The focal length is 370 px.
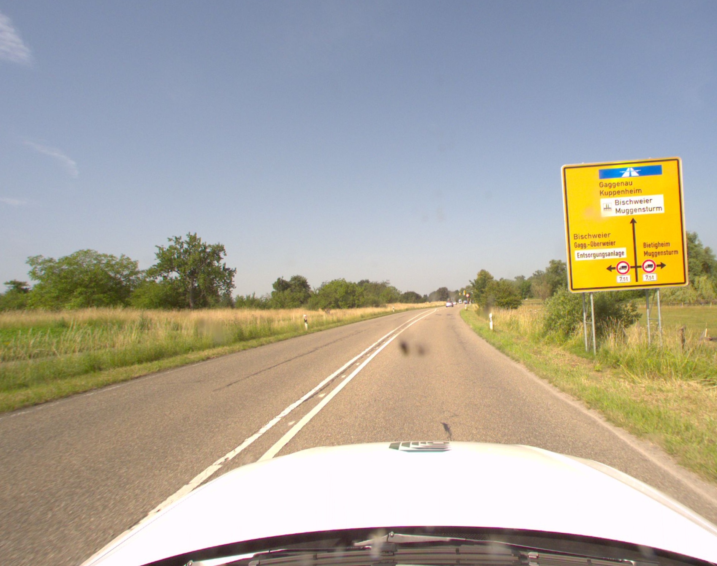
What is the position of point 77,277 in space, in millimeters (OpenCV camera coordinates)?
(-28792, -384, 43664)

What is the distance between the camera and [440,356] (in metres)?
10.5

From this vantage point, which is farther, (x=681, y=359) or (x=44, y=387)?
(x=44, y=387)

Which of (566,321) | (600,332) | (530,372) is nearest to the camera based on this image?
(530,372)

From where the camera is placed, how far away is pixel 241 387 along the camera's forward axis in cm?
726

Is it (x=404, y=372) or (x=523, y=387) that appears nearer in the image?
(x=523, y=387)

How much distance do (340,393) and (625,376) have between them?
5859 millimetres

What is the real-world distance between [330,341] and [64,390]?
9.22m

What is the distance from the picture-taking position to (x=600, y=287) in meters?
8.96

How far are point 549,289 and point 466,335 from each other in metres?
8.23

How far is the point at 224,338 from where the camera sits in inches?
638

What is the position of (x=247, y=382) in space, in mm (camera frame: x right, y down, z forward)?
(-2162, 1996, 7745)

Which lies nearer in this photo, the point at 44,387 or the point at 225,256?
the point at 44,387

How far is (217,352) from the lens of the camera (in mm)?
12343

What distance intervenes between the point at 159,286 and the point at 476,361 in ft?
135

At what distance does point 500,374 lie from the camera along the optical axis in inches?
297

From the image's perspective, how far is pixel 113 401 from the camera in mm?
6701

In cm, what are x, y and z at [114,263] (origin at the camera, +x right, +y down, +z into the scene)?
(-2713, -196, 4695)

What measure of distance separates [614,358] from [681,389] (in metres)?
1.89

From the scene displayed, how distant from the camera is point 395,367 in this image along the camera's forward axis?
8936 millimetres

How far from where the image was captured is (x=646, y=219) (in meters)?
8.82

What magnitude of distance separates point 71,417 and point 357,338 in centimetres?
1173

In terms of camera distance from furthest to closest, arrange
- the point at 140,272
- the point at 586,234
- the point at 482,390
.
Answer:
the point at 140,272, the point at 586,234, the point at 482,390
